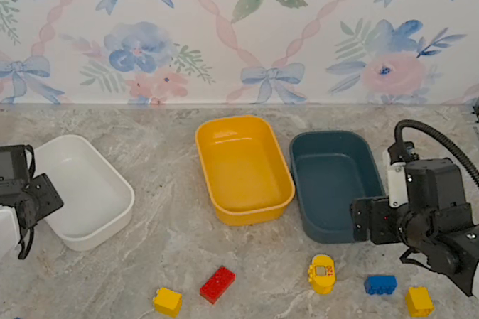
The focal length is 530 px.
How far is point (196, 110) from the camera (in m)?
1.228
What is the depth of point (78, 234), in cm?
94.9
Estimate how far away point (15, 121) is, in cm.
121.1
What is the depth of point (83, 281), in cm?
95.8
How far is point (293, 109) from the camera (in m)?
1.238
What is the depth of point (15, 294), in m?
0.943
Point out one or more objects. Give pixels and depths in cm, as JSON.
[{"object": "yellow square lego", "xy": [166, 301], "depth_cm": 90.9}, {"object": "yellow rounded 120 lego", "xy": [323, 266], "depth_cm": 94.6}, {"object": "yellow plastic container", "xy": [247, 177], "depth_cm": 109.2}]
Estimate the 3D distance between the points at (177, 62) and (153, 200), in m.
0.319
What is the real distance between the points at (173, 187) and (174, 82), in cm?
26.9
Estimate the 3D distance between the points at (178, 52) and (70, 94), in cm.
28.3
